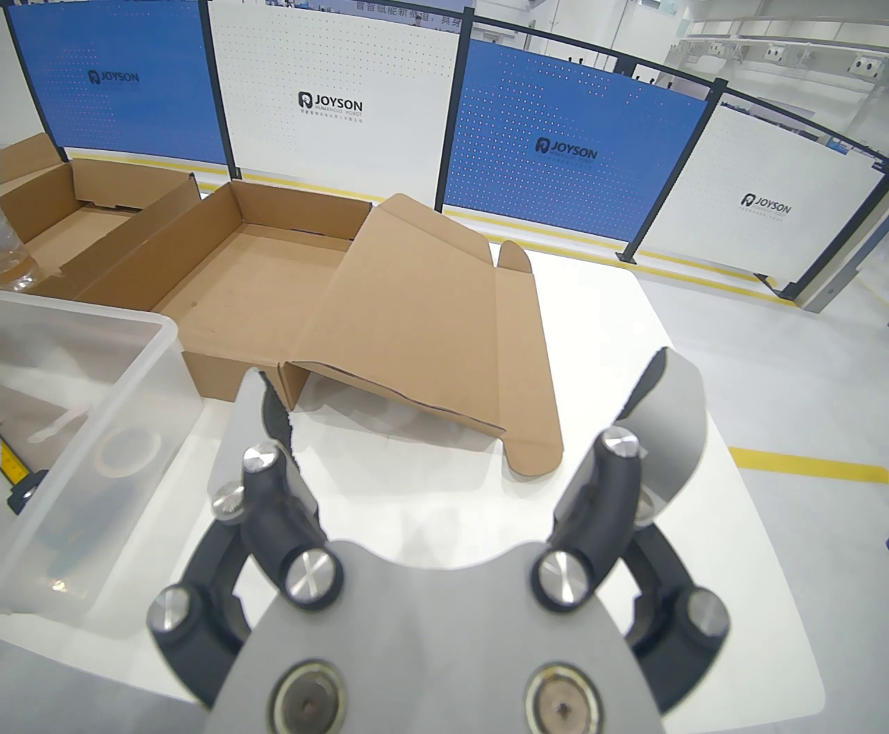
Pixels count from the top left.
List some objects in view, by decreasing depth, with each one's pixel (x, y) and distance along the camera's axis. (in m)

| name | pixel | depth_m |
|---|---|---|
| white partition panel | [754, 194] | 2.032 |
| blue partition panel | [546, 140] | 2.005 |
| white partition panel | [353, 105] | 1.977 |
| open brown cardboard box | [400, 300] | 0.363 |

